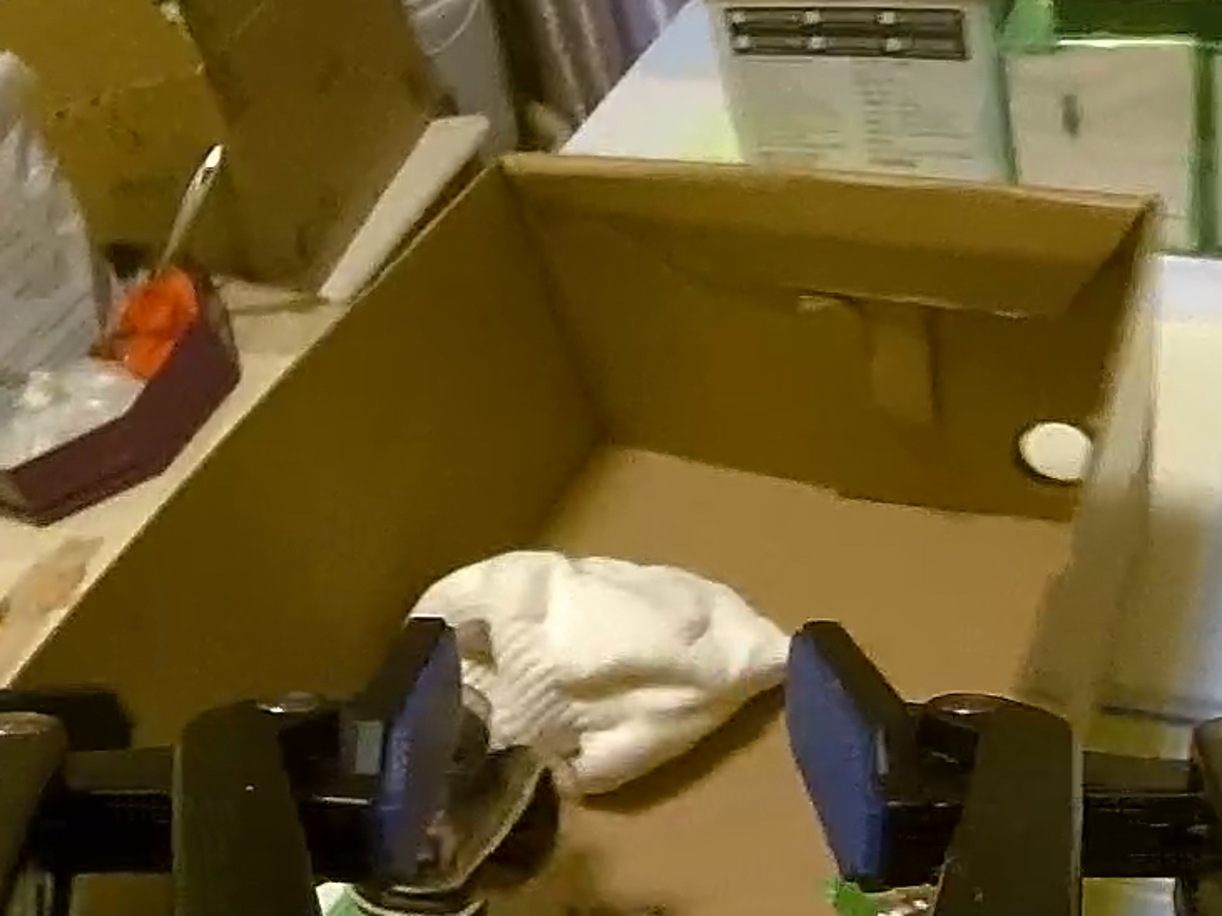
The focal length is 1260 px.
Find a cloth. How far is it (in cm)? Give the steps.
Pixel: (602, 667)
Opposite edges: (556, 553), (679, 750)
Apparent span = √((679 − 556)² + (750 − 553)²) = 232 px
Actual span ≈ 6.8 cm
Distance from the camera = focal length × actual span / apparent span = 1260 × 6.8 / 232 = 36.9 cm
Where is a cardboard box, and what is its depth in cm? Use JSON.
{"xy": [778, 388], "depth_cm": 41.2}
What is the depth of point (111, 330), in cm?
111.9
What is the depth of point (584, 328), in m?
0.441
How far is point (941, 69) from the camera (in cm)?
51.4
